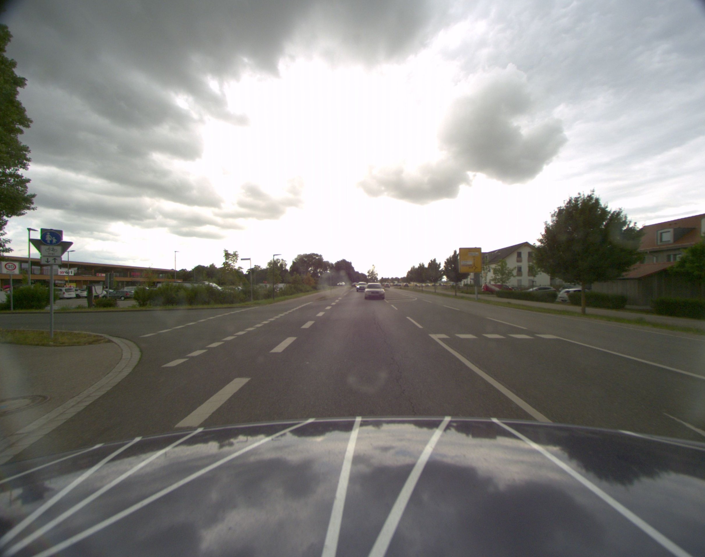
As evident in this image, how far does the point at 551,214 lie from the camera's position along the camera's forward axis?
55.9 ft

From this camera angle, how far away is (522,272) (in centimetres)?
5320

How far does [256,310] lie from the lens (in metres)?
16.2

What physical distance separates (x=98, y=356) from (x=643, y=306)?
31.2 metres

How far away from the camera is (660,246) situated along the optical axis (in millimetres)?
30359

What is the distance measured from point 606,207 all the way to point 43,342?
26517mm

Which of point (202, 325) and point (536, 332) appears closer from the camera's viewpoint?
point (536, 332)

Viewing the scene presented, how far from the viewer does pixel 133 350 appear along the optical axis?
281 inches

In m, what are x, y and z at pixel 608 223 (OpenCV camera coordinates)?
(14.27, -3.07, 14.42)

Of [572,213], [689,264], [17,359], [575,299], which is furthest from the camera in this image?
[575,299]

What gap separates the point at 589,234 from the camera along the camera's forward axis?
1562cm

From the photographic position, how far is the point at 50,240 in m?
7.91

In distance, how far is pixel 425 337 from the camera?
7.64 metres

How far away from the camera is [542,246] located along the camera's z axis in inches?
653

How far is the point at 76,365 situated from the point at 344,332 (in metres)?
6.30

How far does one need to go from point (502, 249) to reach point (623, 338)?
6164 cm

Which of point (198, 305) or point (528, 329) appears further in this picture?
point (198, 305)

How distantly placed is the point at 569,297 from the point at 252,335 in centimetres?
2808

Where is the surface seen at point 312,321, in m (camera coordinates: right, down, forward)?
(-1.66, 1.79, 10.99)

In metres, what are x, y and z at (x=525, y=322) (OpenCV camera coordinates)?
(7.26, 1.84, 10.84)

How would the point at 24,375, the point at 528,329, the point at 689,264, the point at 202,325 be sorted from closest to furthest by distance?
the point at 24,375, the point at 528,329, the point at 202,325, the point at 689,264

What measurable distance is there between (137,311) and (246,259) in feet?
24.5

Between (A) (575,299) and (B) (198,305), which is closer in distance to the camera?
(B) (198,305)
